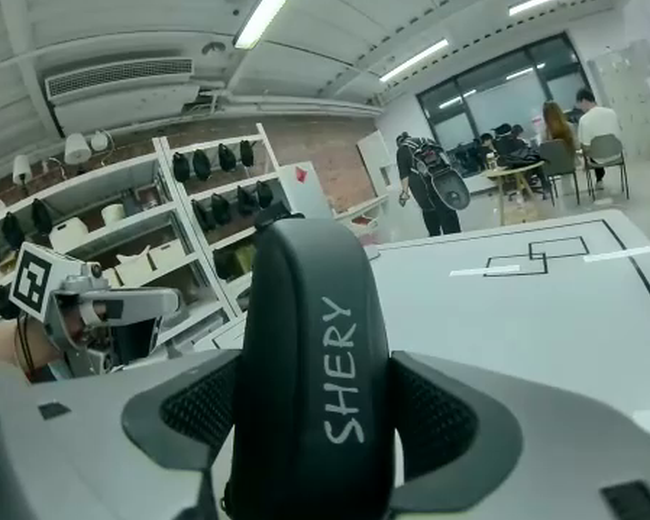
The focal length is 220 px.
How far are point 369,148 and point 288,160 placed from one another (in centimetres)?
182.1

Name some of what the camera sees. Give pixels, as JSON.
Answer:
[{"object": "white table", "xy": [552, 312]}]

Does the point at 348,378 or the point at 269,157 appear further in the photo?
the point at 269,157

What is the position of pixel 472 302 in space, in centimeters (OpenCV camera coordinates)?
(20.6, 6.1, 27.4)

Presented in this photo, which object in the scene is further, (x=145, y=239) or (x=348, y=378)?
(x=145, y=239)

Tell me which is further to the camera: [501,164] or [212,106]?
[212,106]

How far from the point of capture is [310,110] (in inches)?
119.96

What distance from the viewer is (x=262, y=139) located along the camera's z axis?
195.6cm

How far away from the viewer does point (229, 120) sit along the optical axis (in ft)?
7.681

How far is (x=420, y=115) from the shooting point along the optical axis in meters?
4.091

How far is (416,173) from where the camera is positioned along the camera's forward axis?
85.73 inches

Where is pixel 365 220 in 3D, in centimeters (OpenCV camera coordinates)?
(55.5, -53.0, 292.3)

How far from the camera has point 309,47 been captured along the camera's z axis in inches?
78.63

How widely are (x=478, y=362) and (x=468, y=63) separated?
18.080ft

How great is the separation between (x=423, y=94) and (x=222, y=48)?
14.860 feet

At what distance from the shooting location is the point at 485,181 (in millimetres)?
3779

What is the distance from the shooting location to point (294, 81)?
2690 mm

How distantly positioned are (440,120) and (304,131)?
3156mm
